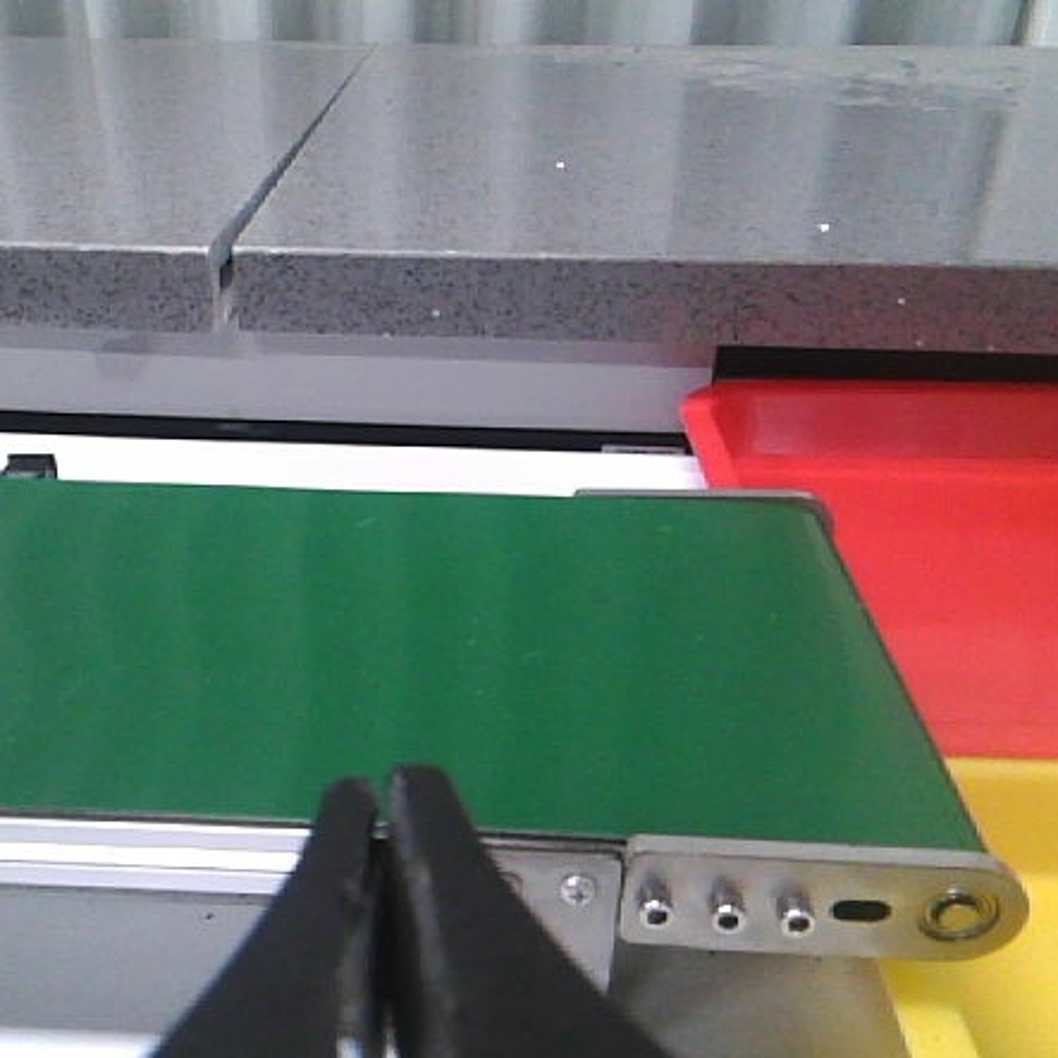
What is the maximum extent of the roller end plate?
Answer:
0.081 m
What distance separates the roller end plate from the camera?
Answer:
0.242 m
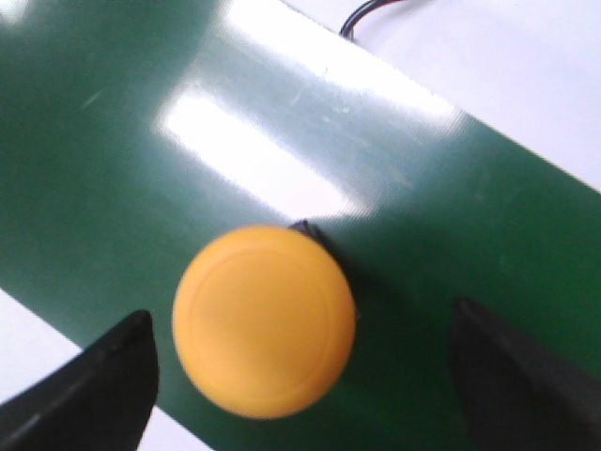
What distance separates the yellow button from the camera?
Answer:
0.099 m
